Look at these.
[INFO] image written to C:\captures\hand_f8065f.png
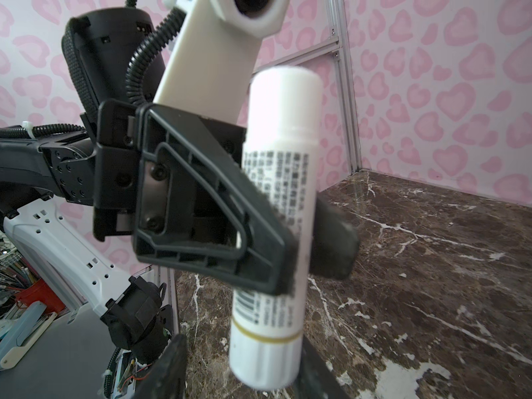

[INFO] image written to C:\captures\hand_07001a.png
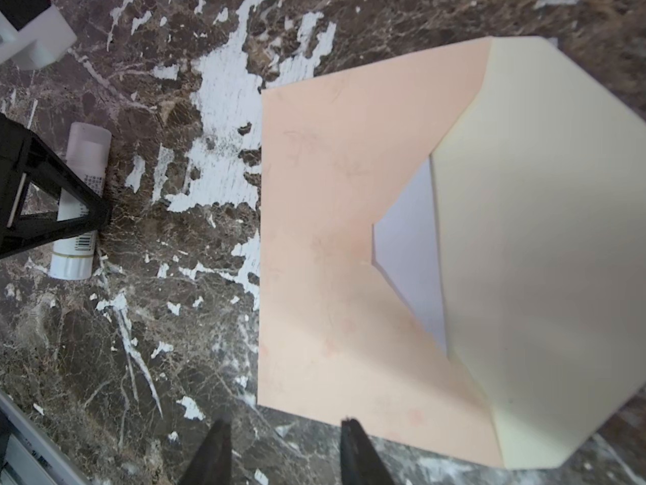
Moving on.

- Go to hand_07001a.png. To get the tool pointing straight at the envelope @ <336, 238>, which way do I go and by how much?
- 2.8 centimetres right and 0.2 centimetres up to line up with the envelope @ <336, 238>.
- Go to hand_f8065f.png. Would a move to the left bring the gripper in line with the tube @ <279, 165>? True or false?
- False
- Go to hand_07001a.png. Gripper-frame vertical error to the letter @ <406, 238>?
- Approximately 1.0 centimetres up.
